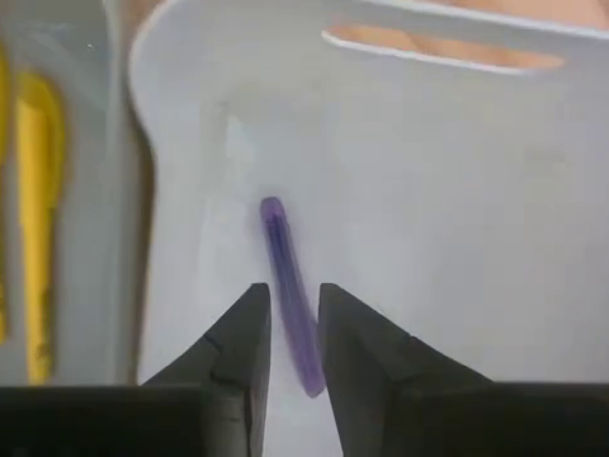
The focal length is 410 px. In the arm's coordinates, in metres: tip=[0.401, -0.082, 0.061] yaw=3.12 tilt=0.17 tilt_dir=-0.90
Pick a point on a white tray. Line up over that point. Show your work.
White tray: at (464, 175)
Where the gripper would land: (297, 239)
Offset right in the image ≈ 0.065 m
Offset up in the image ≈ 0.027 m
Image right, in the arm's axes = (cos(yaw), sin(yaw)) = (cos(3.12), sin(3.12)) = (-1.000, 0.022)
Image up, in the arm's axes = (-sin(yaw), cos(yaw)) = (-0.022, -1.000)
Move = offset right × image right + offset up × image up = 0.065 × (-1.000, 0.022) + 0.027 × (-0.022, -1.000) = (-0.066, -0.026) m
Target = tip + move = (0.401, -0.082) + (-0.066, -0.026) = (0.335, -0.108) m
Length of the move = √((-0.066)² + (-0.026)²) = 0.071 m
Lined up before the move (within 0.02 m)? 0.071 ≥ 0.02, so no
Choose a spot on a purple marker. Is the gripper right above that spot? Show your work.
Purple marker: at (298, 317)
Where the gripper would land: (297, 239)
Offset right in the image ≈ 0.001 m
Offset up in the image ≈ -0.035 m
Image right, in the arm's axes = (cos(yaw), sin(yaw)) = (cos(3.12), sin(3.12)) = (-1.000, 0.022)
Image up, in the arm's axes = (-sin(yaw), cos(yaw)) = (-0.022, -1.000)
Move = offset right × image right + offset up × image up = 0.001 × (-1.000, 0.022) + (-0.035) × (-0.022, -1.000) = (0.000, 0.035) m
Target = tip + move = (0.401, -0.082) + (0.000, 0.035) = (0.401, -0.047) m
Length of the move = √(0.000² + 0.035²) = 0.035 m
Lined up (within 0.02 m)? 0.035 ≥ 0.02, so no
